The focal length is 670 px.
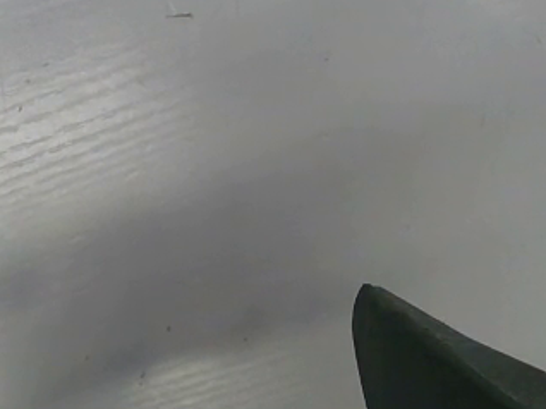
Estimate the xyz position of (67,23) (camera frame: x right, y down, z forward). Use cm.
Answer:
(-6.6, -5.8, 21.0)

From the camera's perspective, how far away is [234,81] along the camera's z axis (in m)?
0.224

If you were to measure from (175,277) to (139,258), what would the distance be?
14 millimetres

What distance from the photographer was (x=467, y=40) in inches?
9.62

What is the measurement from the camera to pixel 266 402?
0.750ft

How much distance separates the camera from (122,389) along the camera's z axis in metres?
0.216

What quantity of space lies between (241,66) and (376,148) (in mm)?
54

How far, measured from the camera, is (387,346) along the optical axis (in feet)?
0.417

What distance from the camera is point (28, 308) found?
20.8 centimetres

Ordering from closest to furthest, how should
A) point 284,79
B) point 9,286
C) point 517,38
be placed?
point 9,286 → point 284,79 → point 517,38

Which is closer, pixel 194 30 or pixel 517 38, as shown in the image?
pixel 194 30

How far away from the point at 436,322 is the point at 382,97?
132 mm

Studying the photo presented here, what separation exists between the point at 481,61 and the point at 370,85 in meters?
0.042

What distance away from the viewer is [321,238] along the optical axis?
23.2 cm

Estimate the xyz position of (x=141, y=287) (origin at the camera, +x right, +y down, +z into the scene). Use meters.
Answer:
(-0.043, 0.027, 0.217)

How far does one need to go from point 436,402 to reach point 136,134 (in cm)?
14.3

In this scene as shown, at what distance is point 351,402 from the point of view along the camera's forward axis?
9.29 inches

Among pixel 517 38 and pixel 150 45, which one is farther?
pixel 517 38

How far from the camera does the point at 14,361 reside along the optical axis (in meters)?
0.207

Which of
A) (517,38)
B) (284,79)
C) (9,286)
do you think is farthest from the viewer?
(517,38)

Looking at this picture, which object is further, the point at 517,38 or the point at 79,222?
the point at 517,38

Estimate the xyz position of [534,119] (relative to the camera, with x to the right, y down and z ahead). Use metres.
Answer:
(0.091, -0.030, 0.251)

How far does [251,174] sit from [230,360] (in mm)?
63
